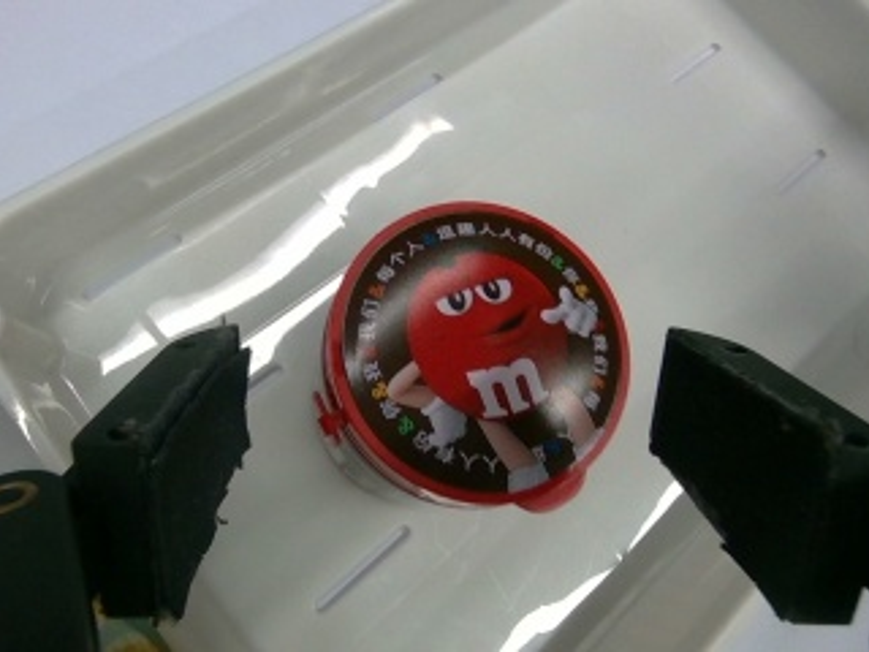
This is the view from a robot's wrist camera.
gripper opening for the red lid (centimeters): 6
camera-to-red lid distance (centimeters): 12
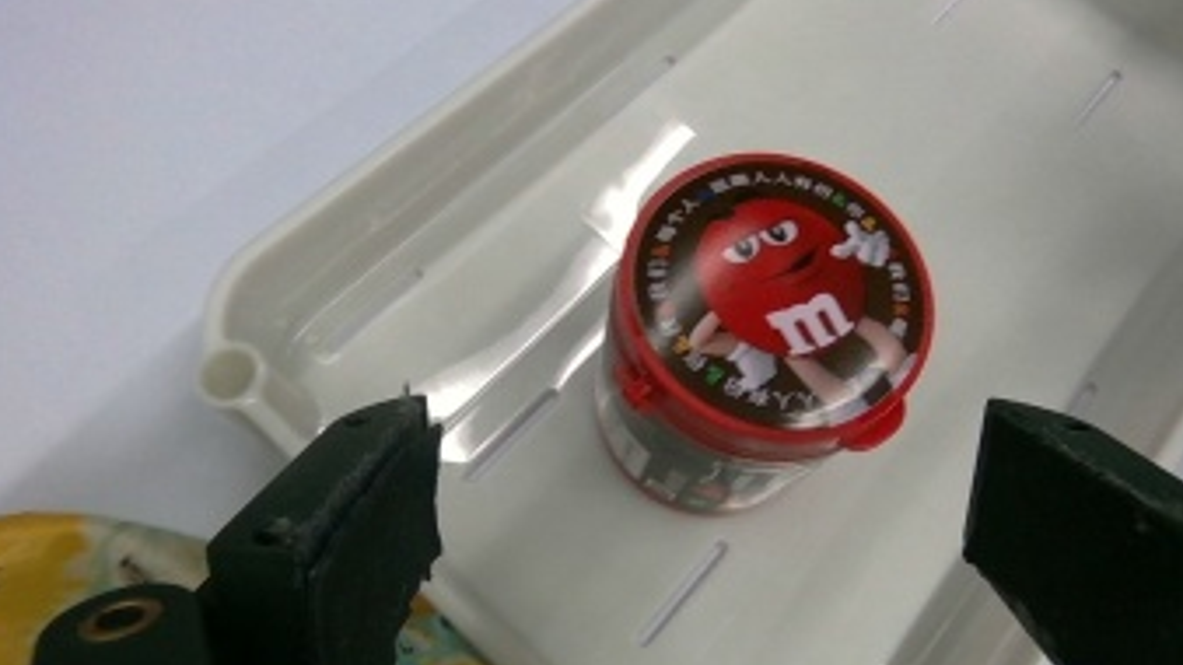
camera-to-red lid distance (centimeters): 15
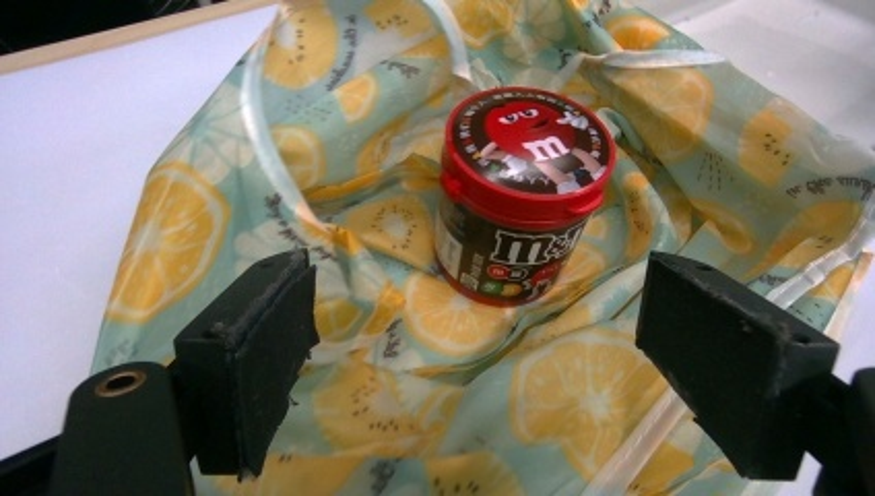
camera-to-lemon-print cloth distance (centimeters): 13
